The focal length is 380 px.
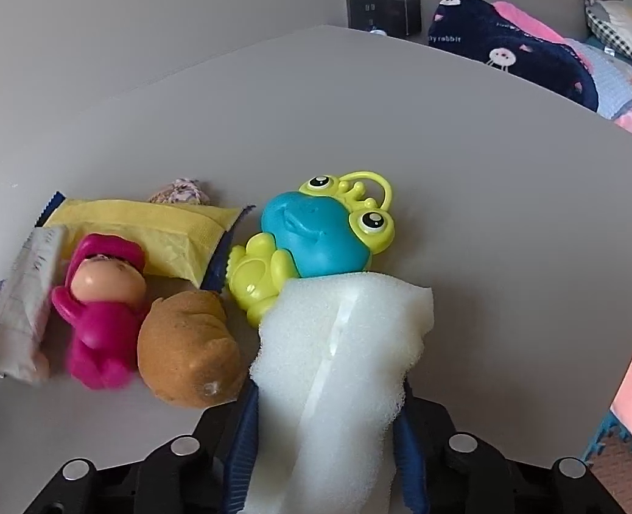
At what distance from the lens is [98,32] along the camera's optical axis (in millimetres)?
306

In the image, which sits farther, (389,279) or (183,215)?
(183,215)

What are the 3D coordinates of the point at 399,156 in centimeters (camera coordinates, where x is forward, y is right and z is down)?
(21.9, 5.1, -6.2)

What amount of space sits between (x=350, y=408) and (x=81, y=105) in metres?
0.43

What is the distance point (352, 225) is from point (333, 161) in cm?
8.8

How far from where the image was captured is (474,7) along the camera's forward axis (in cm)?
48.3

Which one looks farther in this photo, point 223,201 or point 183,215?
point 223,201

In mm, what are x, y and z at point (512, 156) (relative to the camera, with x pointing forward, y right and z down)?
(215, 128, -68)

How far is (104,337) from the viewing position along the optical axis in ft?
0.39

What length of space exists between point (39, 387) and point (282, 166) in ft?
0.60

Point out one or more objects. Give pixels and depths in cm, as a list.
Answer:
- pink doll (100, 310): 12.2 cm
- white foam block (343, 359): 9.8 cm

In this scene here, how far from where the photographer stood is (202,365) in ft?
0.36

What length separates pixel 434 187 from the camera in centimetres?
19.6

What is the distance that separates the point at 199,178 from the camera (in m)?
0.23

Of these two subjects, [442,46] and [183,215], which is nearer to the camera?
[183,215]

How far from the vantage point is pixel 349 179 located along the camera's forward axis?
0.17m

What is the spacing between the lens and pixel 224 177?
0.728 feet

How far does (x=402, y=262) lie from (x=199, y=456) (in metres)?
0.12
